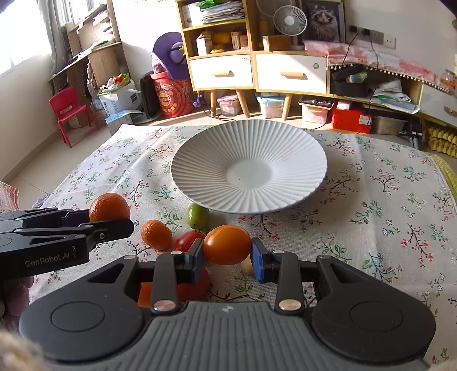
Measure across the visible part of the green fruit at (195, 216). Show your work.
Physical span ~ 2.3 cm
Edge pixels: (188, 215), (209, 218)
Apparent span = sqrt((209 - 188)**2 + (218 - 215)**2) = 21 px
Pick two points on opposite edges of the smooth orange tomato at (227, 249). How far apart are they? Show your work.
Physical span ~ 2.8 cm
Edge pixels: (227, 224), (227, 265)
Apparent span = 265 - 224 = 41 px
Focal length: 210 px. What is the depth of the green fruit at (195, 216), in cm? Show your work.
Distance from the camera = focal length * physical span / apparent span = 210 * 2.3 / 21 = 23.0 cm
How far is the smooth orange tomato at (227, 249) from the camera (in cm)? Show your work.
Distance from the camera = focal length * physical span / apparent span = 210 * 2.8 / 41 = 14.3 cm
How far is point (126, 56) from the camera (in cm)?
134.5
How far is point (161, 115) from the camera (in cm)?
137.1
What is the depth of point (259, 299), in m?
0.170
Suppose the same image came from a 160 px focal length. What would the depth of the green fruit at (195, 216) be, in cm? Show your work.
Distance from the camera = focal length * physical span / apparent span = 160 * 2.3 / 21 = 17.5 cm
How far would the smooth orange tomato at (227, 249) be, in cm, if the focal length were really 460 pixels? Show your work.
Distance from the camera = focal length * physical span / apparent span = 460 * 2.8 / 41 = 31.4 cm
